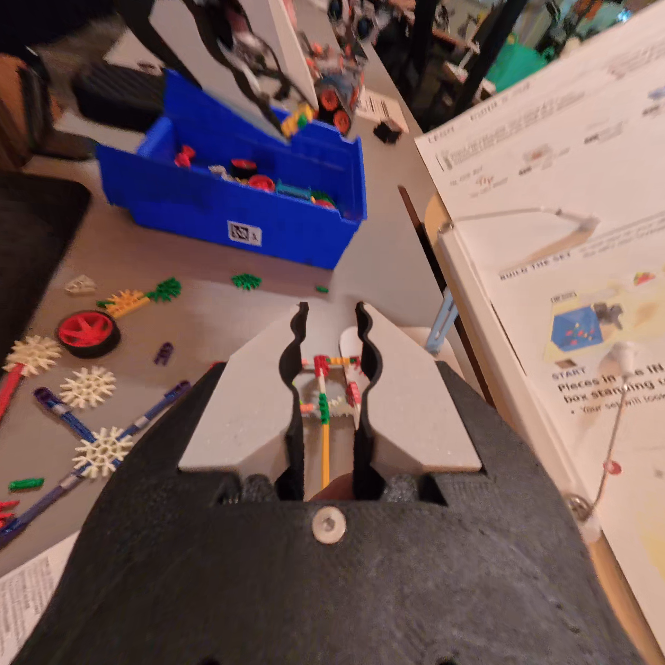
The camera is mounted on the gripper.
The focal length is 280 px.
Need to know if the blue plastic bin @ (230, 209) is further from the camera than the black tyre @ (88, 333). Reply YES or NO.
YES
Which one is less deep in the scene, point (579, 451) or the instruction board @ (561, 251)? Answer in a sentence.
Point (579, 451) is closer to the camera.
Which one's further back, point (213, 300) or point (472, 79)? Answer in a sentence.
Point (472, 79) is further.
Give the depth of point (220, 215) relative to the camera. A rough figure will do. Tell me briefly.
34 centimetres, roughly.
